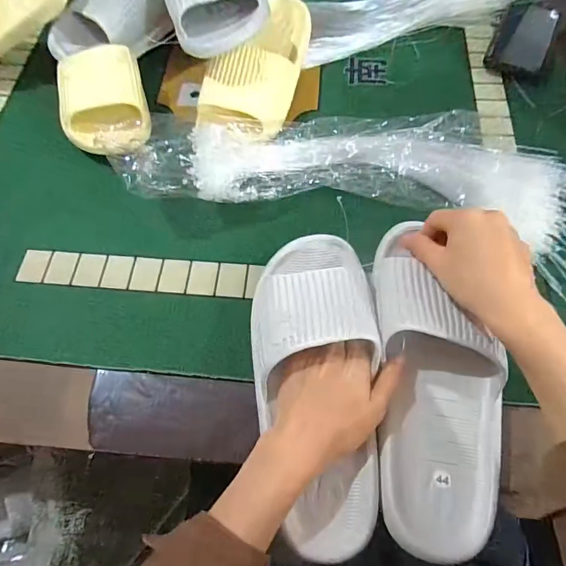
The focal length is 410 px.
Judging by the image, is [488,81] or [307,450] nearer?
[307,450]

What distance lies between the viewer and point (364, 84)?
22.09 inches

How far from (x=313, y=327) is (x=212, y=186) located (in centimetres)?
19.8

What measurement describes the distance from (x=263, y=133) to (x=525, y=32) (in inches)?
16.00

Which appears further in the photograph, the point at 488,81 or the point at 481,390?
the point at 488,81

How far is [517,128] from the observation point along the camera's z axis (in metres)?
0.516

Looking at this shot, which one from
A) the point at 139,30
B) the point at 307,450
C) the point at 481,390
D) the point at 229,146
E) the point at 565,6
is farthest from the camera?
the point at 565,6

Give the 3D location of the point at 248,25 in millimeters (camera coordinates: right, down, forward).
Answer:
(-41, -304, 493)

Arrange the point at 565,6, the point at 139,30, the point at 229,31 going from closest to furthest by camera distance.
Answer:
the point at 229,31 < the point at 139,30 < the point at 565,6

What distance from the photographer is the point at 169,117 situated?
54.3cm

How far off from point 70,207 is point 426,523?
637 millimetres

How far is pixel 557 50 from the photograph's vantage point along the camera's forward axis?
56.7 centimetres

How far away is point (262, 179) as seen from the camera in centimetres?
44.9

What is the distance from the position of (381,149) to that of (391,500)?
1.156ft

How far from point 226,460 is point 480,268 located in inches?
10.47

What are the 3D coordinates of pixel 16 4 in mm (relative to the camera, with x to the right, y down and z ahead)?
(-357, -372, 558)

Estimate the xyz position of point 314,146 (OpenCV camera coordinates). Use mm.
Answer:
(36, -155, 471)

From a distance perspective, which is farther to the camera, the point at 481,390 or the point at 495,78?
the point at 495,78

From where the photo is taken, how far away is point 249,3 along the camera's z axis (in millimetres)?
488

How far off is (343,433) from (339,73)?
483 mm

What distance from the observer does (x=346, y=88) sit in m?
0.560

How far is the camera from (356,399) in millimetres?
320

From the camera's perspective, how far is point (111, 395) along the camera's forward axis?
379 millimetres
